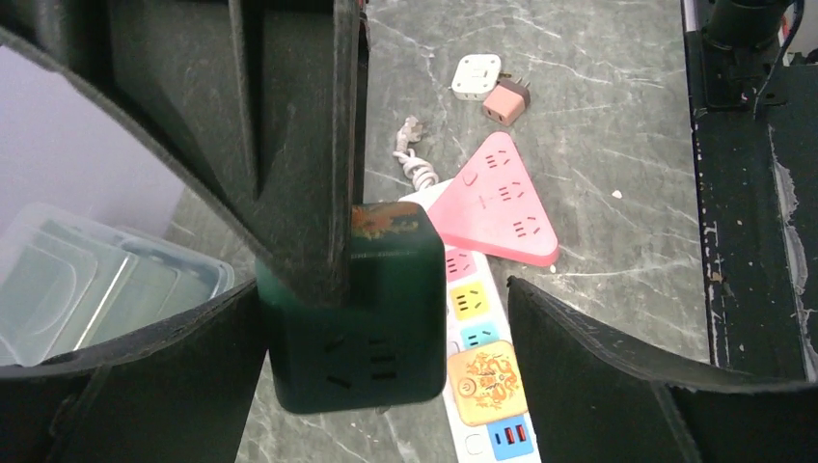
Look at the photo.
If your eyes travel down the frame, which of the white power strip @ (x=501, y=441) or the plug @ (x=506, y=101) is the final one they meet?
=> the white power strip
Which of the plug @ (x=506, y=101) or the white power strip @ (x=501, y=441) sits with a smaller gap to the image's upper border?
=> the plug
